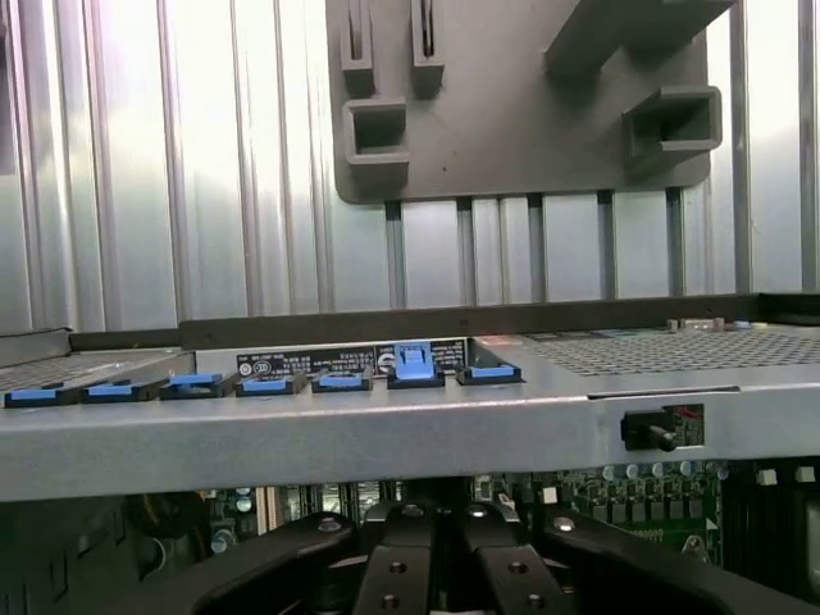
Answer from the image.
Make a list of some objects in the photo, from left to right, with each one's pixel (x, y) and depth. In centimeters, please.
- blue and black latch: [54, 395]; 13.2 cm
- blue and black latch: [122, 391]; 13.3 cm
- blue and black latch: [209, 385]; 13.3 cm
- blue and black latch: [290, 385]; 13.3 cm
- blue and black latch: [326, 382]; 13.4 cm
- blue and black latch: [414, 367]; 14.2 cm
- gray plastic tool holder: [432, 99]; 27.2 cm
- blue and black latch: [501, 373]; 13.5 cm
- metal server chassis: [546, 422]; 11.4 cm
- black plunger latch: [647, 429]; 11.3 cm
- green circuit board: [675, 509]; 26.4 cm

